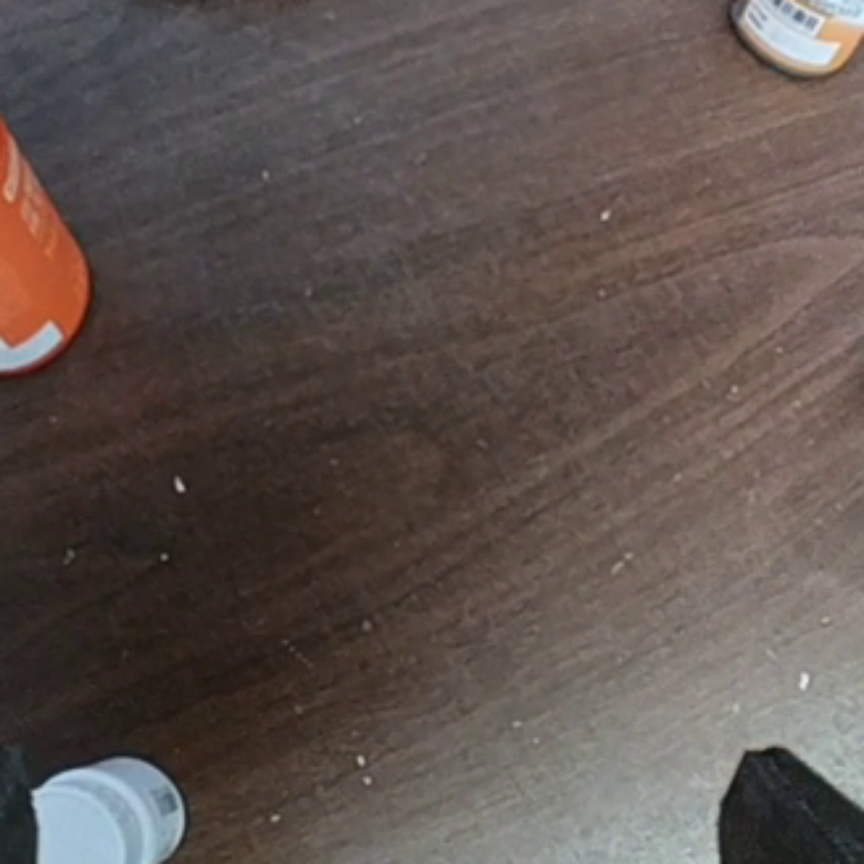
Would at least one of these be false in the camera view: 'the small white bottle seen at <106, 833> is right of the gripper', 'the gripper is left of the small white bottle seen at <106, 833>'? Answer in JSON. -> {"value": "yes"}
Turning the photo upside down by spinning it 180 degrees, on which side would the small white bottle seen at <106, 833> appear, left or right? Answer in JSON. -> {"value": "right"}
